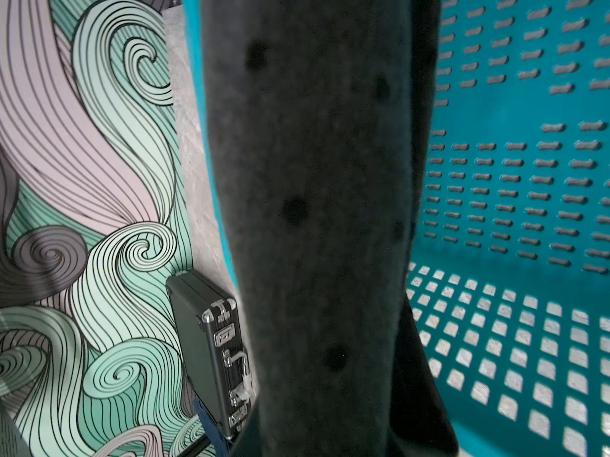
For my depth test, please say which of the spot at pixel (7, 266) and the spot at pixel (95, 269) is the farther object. spot at pixel (95, 269)
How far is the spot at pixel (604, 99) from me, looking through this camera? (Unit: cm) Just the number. 13
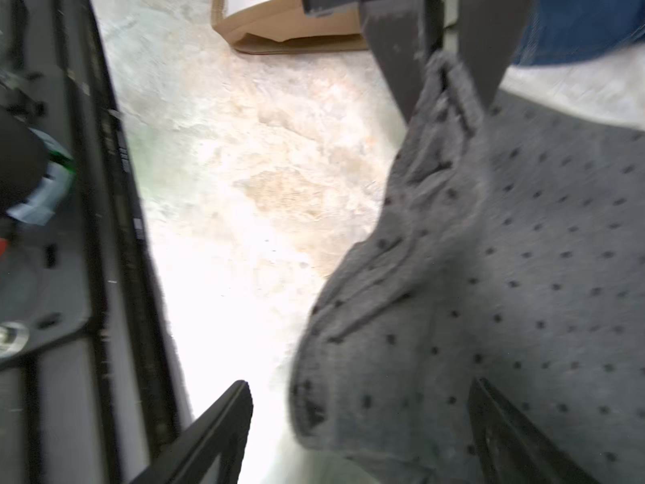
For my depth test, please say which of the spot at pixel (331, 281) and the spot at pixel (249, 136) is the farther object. spot at pixel (249, 136)
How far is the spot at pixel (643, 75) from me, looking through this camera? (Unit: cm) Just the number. 22
